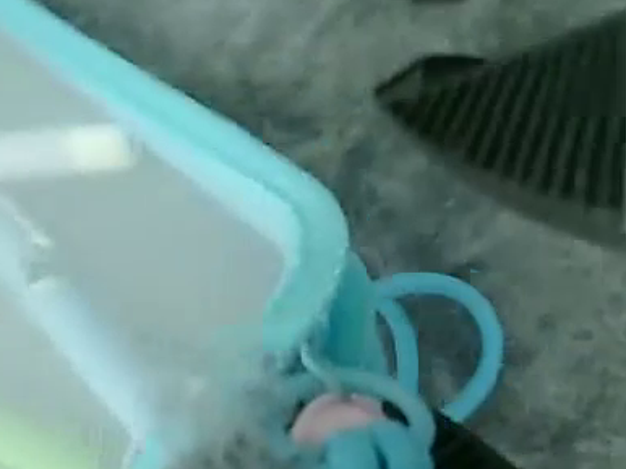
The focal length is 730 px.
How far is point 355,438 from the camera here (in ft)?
0.334

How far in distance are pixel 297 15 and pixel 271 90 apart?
2.1 cm

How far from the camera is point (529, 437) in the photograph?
0.564 ft

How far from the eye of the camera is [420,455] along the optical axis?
0.100 meters

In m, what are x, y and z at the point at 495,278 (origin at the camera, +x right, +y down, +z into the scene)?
(0.045, 0.011, 0.177)

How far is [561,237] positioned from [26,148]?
0.423ft

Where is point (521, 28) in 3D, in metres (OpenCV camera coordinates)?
(0.051, -0.051, 0.179)

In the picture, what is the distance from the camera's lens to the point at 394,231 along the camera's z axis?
18.6cm

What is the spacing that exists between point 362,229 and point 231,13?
0.069 meters

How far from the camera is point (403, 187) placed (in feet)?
0.611

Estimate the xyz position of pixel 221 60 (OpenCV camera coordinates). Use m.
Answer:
(-0.024, -0.047, 0.205)

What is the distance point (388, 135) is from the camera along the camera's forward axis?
189 mm

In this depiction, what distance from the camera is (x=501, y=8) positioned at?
0.181 meters

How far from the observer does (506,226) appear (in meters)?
0.177

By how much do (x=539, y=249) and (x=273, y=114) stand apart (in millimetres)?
78

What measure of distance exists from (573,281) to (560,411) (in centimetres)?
3.2

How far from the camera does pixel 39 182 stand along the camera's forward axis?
0.591 ft

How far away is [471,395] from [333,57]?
94mm
